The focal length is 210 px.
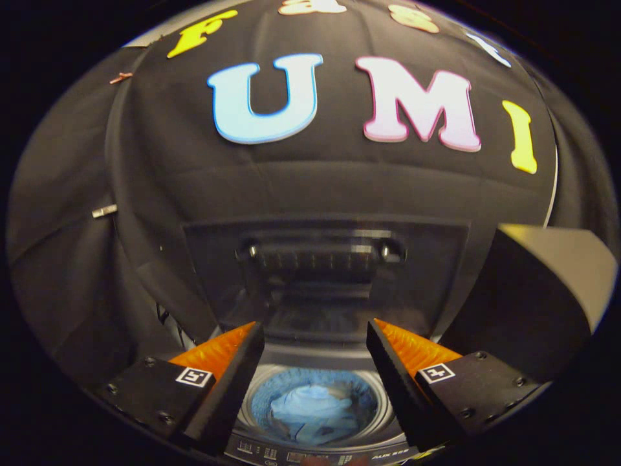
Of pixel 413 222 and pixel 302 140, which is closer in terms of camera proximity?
pixel 413 222

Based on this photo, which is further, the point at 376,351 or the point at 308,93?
the point at 308,93

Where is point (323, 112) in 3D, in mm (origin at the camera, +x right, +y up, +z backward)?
(29, 335, -437)

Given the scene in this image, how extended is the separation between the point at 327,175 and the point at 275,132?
0.590ft

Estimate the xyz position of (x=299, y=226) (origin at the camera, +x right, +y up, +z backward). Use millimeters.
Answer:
(-12, 8, -224)

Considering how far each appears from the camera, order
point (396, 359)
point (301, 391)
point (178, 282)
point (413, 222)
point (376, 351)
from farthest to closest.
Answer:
point (178, 282) > point (301, 391) > point (413, 222) > point (376, 351) > point (396, 359)

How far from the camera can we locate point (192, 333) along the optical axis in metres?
0.84

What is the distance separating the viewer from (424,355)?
0.08 meters

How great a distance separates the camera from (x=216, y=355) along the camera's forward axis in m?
0.09

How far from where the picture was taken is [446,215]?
0.50 metres

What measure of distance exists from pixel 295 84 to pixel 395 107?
0.850ft

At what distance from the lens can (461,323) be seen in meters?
0.24

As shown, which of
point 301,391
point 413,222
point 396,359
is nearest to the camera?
point 396,359

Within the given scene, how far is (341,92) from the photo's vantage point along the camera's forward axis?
1.343 ft

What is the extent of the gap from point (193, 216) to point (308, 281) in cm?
50.8

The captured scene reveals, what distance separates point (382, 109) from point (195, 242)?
0.52 m

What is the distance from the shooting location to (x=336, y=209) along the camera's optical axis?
52.9cm

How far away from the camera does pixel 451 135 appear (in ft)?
1.36

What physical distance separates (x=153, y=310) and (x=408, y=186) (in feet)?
3.73

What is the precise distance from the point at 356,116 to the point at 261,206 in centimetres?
36.0

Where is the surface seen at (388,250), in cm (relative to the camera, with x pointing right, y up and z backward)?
(8.6, -2.1, -22.2)

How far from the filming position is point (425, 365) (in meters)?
0.07

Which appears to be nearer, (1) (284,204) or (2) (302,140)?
(2) (302,140)
